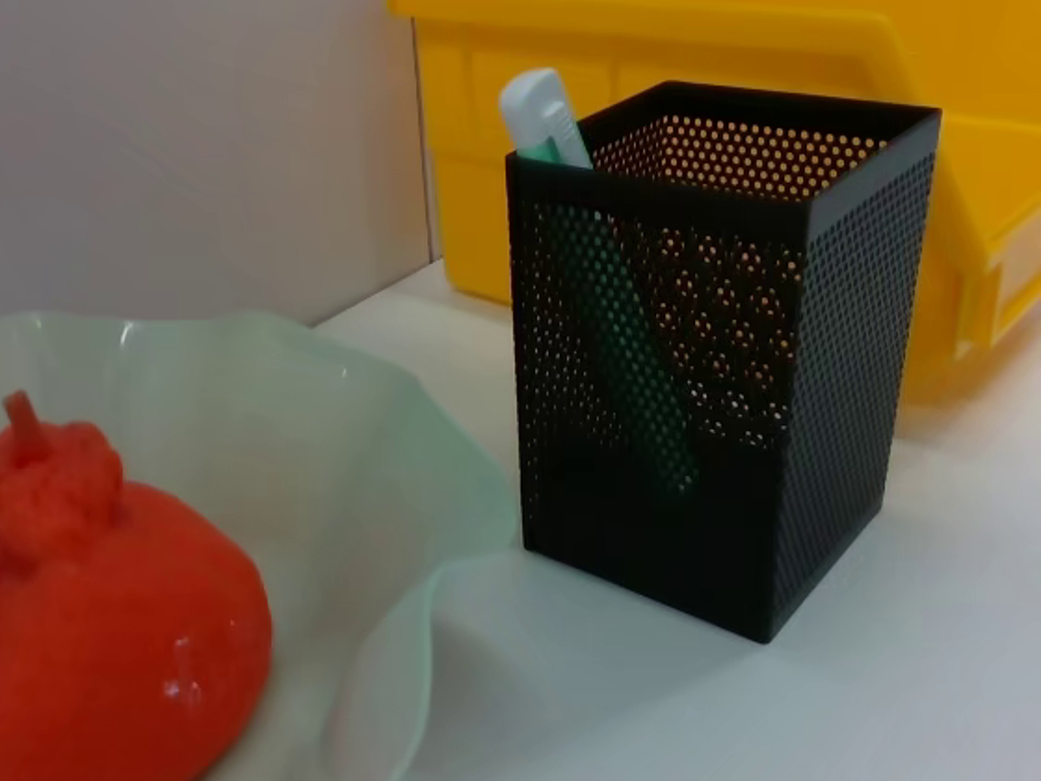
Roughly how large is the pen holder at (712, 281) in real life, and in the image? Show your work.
Actual size ≈ 13.0 cm
Opposite edges: (658, 600), (731, 90)
Size in the image = sqrt((731 - 658)^2 + (600 - 90)^2) = 515 px
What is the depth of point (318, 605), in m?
0.280
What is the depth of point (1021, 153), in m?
0.400
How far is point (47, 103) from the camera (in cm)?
33.0
